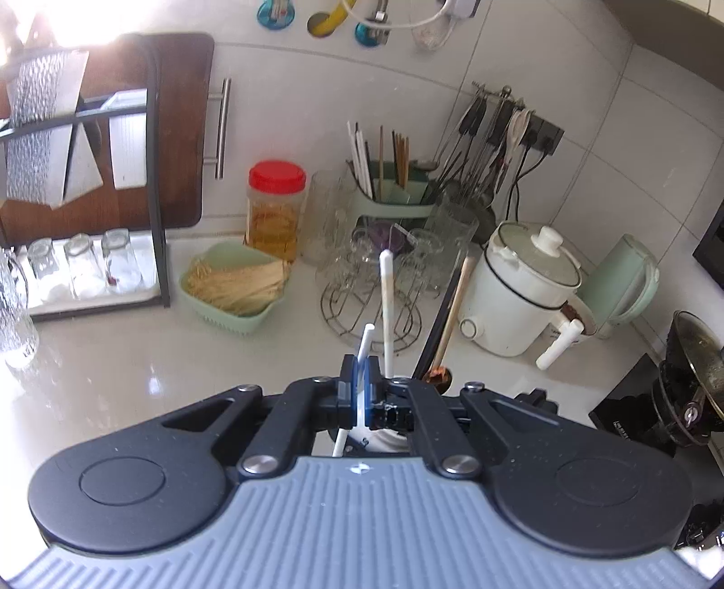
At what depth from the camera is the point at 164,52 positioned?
0.330 m

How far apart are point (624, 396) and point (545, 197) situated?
682 mm

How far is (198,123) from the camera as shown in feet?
1.353

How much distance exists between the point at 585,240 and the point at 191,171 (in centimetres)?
116.2

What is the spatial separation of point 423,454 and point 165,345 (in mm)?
447

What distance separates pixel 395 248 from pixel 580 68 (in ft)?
2.596

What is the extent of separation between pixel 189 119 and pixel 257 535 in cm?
51.2

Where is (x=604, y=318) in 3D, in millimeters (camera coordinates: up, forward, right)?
(-81, 685, 607)

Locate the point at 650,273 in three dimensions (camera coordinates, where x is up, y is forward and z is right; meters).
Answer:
(0.028, 0.556, 0.655)

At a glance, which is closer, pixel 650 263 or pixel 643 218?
pixel 650 263

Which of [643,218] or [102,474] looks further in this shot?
[643,218]

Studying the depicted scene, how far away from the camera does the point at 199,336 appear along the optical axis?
0.440 m

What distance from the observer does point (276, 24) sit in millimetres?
384

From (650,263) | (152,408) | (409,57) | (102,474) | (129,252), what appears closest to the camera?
(102,474)

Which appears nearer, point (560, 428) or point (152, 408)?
point (560, 428)

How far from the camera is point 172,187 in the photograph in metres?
0.438

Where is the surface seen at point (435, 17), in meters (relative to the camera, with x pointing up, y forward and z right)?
(0.336, 0.319, 0.094)

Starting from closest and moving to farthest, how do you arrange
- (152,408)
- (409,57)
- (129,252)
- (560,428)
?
1. (560,428)
2. (152,408)
3. (129,252)
4. (409,57)

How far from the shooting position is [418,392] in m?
0.098

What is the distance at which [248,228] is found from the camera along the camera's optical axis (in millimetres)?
546

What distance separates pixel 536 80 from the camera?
63.5cm

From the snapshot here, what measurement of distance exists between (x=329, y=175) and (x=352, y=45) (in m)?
0.241

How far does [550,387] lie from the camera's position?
543mm
